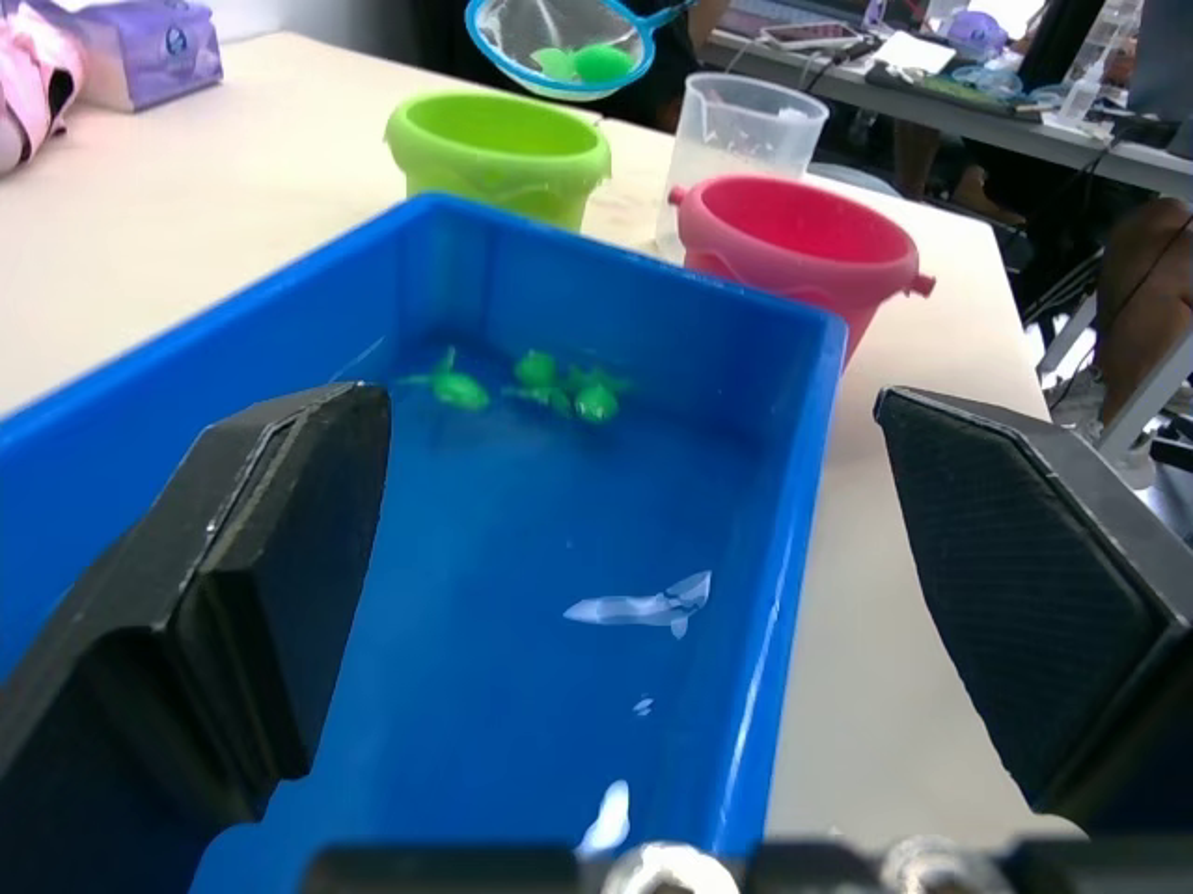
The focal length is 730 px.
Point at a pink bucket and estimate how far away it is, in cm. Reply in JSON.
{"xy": [813, 228], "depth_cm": 38.9}
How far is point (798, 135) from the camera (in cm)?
43.9
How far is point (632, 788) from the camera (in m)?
0.190
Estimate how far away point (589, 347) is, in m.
0.318
